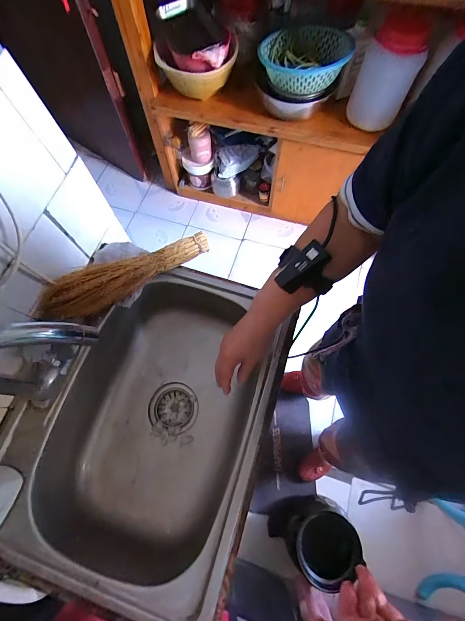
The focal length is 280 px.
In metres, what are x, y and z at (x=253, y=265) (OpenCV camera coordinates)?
(0.100, -0.214, 1.340)

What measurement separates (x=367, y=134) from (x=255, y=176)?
0.50m

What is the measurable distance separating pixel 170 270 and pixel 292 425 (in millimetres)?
829

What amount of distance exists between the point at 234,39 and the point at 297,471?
4.950 feet

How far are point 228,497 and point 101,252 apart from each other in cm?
50.1

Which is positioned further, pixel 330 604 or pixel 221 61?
pixel 221 61

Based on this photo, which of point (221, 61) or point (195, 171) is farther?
point (195, 171)

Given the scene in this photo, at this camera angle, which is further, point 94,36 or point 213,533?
point 94,36

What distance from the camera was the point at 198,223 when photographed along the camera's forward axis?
1438mm

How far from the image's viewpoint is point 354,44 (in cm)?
85.8

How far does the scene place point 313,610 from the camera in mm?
790

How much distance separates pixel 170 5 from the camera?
0.96 meters

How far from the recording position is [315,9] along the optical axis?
915 millimetres

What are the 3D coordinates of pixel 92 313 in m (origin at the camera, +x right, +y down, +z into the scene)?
(-0.258, 0.006, 0.522)

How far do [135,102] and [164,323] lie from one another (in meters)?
1.05

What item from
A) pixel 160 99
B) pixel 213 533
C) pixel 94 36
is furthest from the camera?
pixel 160 99

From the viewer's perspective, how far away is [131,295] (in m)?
0.56

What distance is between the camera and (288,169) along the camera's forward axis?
1.10 metres

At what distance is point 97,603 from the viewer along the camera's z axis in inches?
15.79

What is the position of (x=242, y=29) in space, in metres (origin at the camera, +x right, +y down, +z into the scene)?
(0.033, -0.938, 0.949)

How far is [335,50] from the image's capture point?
894 mm

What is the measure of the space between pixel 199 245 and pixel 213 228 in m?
0.92

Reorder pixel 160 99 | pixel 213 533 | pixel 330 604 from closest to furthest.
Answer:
pixel 213 533 → pixel 330 604 → pixel 160 99
